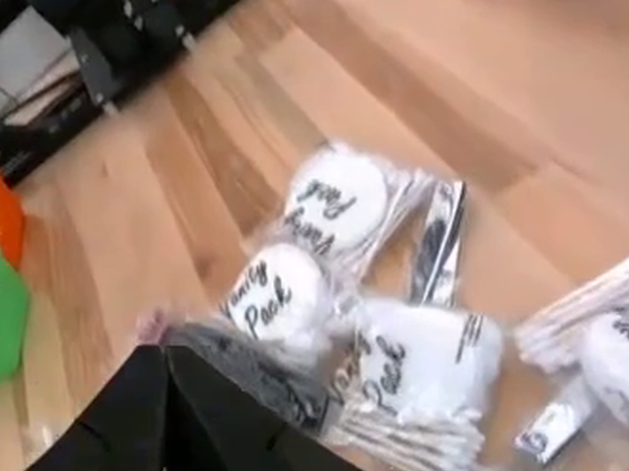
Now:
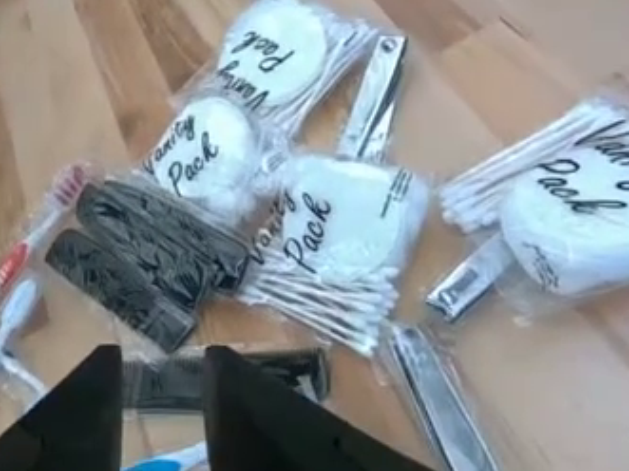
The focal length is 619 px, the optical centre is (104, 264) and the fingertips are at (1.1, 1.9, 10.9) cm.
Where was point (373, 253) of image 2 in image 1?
[453, 396]
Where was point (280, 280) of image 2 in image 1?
[362, 421]
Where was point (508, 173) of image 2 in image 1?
[582, 315]
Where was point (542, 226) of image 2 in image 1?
[624, 372]
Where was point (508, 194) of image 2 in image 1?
[584, 337]
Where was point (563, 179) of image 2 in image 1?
out of view
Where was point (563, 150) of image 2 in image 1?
out of view
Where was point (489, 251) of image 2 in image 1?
[573, 395]
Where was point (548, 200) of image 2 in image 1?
[626, 345]
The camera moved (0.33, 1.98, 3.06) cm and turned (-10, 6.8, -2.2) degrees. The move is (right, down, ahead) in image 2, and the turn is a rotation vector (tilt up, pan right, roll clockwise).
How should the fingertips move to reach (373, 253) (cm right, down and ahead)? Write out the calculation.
In image 1: (453, 396)
Lens distortion: small
Corrected for the turn = (453, 396) rotated by (10, -6.8, 2.2) degrees = (353, 293)
Shift in y = 293 − 253 = 40 px
Pixels from centre = 293 − 264 = 29 px
Depth = (focal length × move down − pixels from centre × move ahead) ÷ shift = (619 × 1.98 − 29 × 3.06) ÷ 40 = (1225.62 − 88.74) ÷ 40 = 1136.88 ÷ 40 = 28.4 cm
Right of the camera = (x − centre x) × depth ÷ focal length = (373 − 104) × 28.4 ÷ 619 = 12.3 cm
Down from the camera = (y − centre y) × depth ÷ focal length = (253 − 264) × 28.4 ÷ 619 = -0.5 cm
From the fingertips = (right, down, depth) − fingertips = (12.3, -0.5, 28.4) − (1.1, 1.9, 10.9) = (11.2, -2.4, 17.5) cm
Would closing now pinch that exact spot? no
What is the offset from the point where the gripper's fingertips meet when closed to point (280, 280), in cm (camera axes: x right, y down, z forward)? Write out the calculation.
In image 1: (362, 421)
Lens distortion: small
Corrected for the turn = (362, 421) rotated by (10, -6.8, 2.2) degrees = (270, 314)
Shift in y = 314 − 280 = 34 px
Pixels from centre = 314 − 264 = 50 px
Depth = (focal length × move down − pixels from centre × move ahead) ÷ shift = (619 × 1.98 − 50 × 3.06) ÷ 34 = (1225.62 − 153) ÷ 34 = 1072.62 ÷ 34 = 31.5 cm
Right of the camera = (x − centre x) × depth ÷ focal length = (280 − 104) × 31.5 ÷ 619 = 9.0 cm
Down from the camera = (y − centre y) × depth ÷ focal length = (280 − 264) × 31.5 ÷ 619 = 0.8 cm
From the fingertips = (right, down, depth) − fingertips = (9.0, 0.8, 31.5) − (1.1, 1.9, 10.9) = (7.9, -1.1, 20.6) cm
Would closing now pinch that exact spot? no
